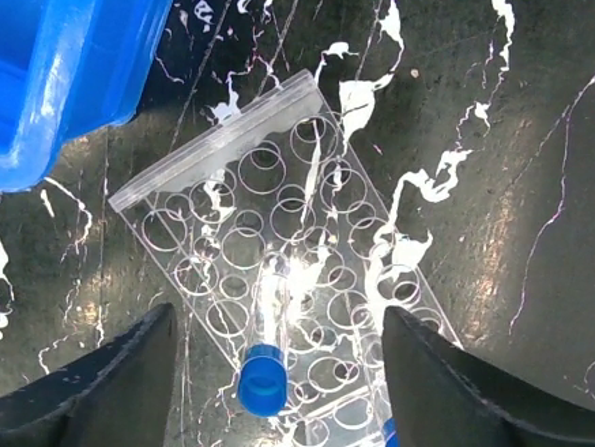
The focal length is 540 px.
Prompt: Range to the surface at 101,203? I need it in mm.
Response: roughly 206 millimetres

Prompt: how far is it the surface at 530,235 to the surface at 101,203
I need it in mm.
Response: roughly 168 millimetres

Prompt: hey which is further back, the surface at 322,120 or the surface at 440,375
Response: the surface at 322,120

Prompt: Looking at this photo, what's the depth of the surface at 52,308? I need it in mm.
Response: roughly 219 millimetres

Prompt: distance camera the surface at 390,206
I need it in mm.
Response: roughly 207 millimetres

